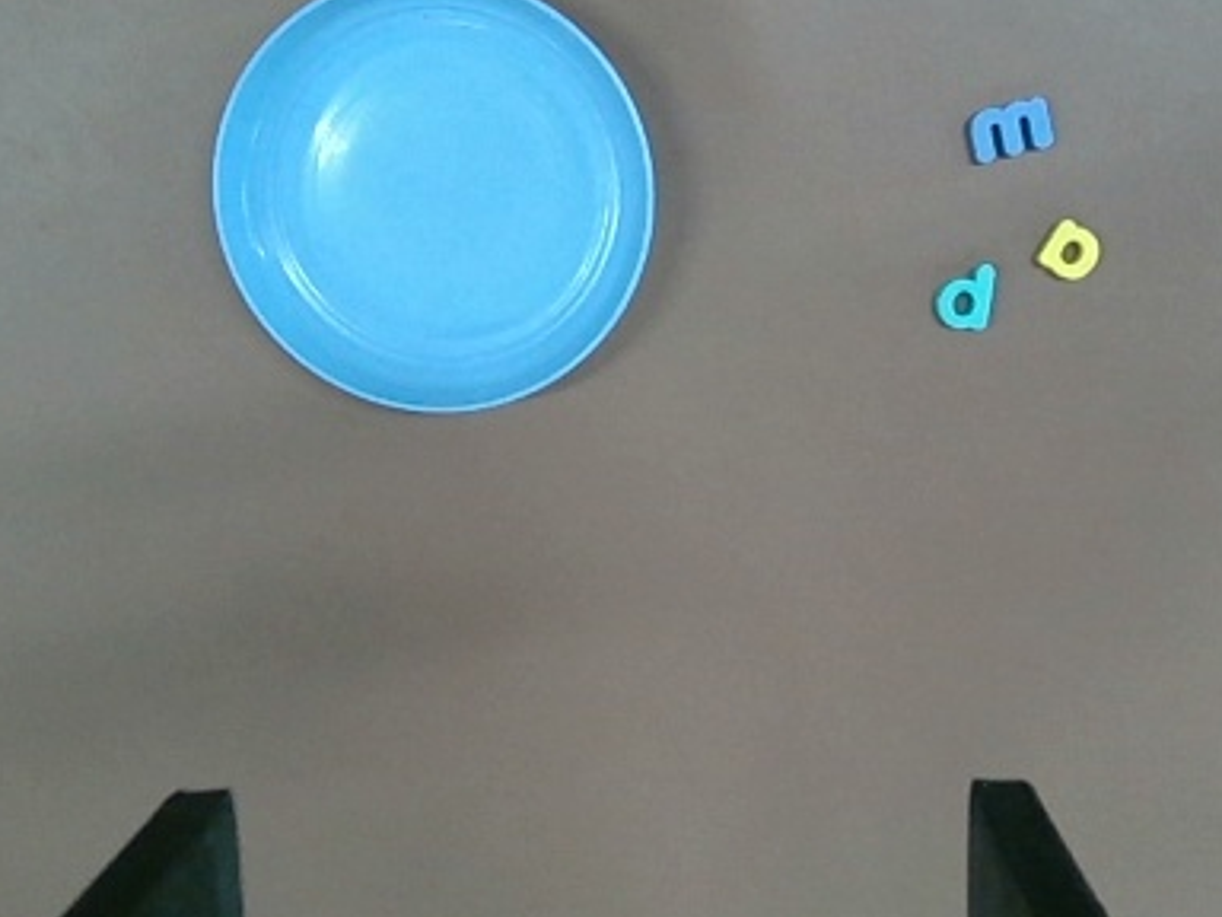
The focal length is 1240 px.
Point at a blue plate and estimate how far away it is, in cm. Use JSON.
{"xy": [434, 183], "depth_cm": 56.7}
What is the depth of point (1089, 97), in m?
0.573
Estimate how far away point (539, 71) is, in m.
0.556
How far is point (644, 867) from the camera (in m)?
0.639
